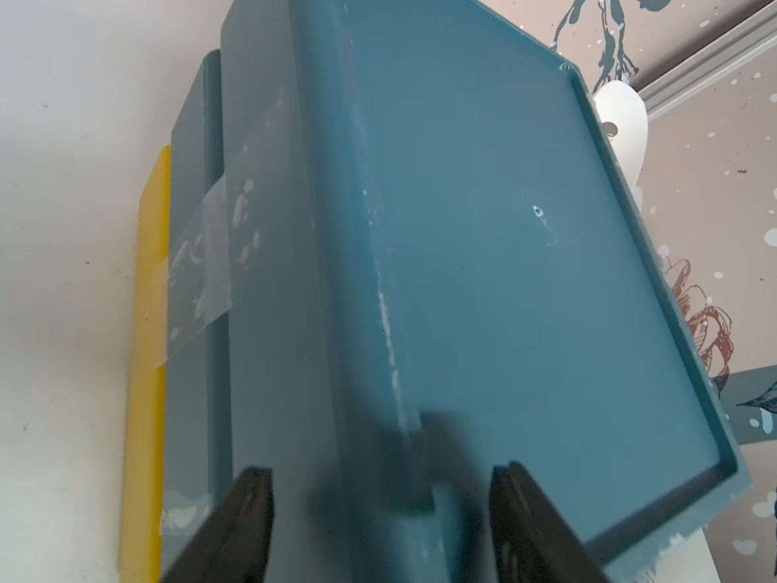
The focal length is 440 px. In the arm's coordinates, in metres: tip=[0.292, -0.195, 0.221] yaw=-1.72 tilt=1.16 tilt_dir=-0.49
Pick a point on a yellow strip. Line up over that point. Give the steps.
Yellow strip: pixel (133, 566)
Where the gripper would land: (383, 480)
Gap right in the image ≈ -0.006 m
Gap up in the image ≈ -0.021 m
Image right, in the arm's axes = (cos(yaw), sin(yaw)) = (cos(-1.72), sin(-1.72)) = (-0.149, -0.989)
Image up, in the arm's axes = (-sin(yaw), cos(yaw)) = (0.989, -0.149)
Move = gap right × image right + gap up × image up = -0.006 × (-0.149, -0.989) + (-0.021) × (0.989, -0.149) = (-0.020, 0.009) m
Goal = tip + move = (0.292, -0.195) + (-0.020, 0.009) = (0.272, -0.186) m
Length of the move = √((-0.020)² + 0.009²) = 0.022 m
Lined up before the move (within 0.02 m)? 0.022 ≥ 0.02, so no
